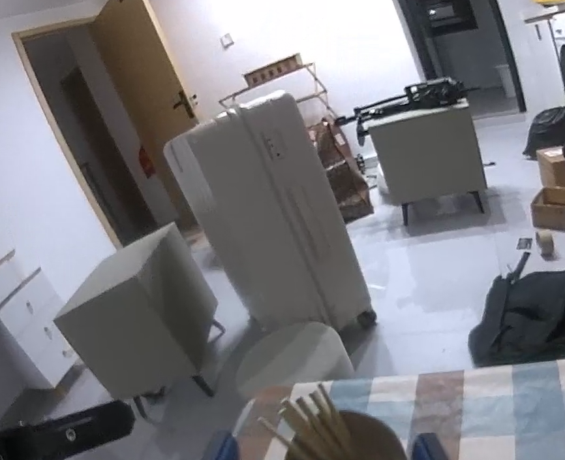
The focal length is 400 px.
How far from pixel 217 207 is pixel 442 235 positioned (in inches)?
38.83

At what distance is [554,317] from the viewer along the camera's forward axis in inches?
30.60

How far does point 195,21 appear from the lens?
2.731 meters

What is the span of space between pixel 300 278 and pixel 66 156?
85.13 inches

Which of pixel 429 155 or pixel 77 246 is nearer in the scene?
pixel 429 155

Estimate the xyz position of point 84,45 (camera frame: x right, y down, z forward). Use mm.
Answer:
(-1759, -1757, 3035)

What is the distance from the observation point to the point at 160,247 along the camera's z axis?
1.232 metres

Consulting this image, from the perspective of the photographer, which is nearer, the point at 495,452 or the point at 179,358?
the point at 495,452

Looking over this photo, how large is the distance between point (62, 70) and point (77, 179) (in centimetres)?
201.8

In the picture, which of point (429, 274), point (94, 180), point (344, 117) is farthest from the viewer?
point (94, 180)

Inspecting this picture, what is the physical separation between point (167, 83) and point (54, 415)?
7.039ft

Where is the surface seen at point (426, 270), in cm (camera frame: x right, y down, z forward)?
(50.8, 13.2, 136.1)

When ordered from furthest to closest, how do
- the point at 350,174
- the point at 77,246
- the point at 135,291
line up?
the point at 77,246
the point at 350,174
the point at 135,291

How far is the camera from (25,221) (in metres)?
2.043

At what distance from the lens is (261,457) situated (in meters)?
0.469

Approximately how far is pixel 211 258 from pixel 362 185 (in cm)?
99.4

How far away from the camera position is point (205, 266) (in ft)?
7.728

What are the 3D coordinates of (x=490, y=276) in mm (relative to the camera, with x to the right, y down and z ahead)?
(673, 125, 1179)

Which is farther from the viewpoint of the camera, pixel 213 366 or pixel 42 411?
pixel 42 411

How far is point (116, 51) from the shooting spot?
9.078ft

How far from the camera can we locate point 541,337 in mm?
731

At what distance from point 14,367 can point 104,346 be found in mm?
1073

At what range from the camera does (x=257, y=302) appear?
120.3cm
